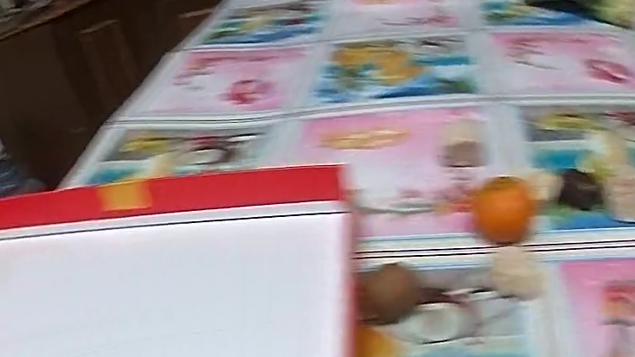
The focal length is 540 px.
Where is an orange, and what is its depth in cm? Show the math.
Pixel: (505, 206)
Opposite edges: (472, 210), (535, 210)
Apparent span = 535 - 472 = 63 px
Actual span ≈ 2.9 cm
Depth = focal length · actual span / apparent span = 540 · 2.9 / 63 = 24.9 cm
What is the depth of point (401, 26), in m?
0.488
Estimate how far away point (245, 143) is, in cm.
35.3
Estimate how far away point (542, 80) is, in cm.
36.9
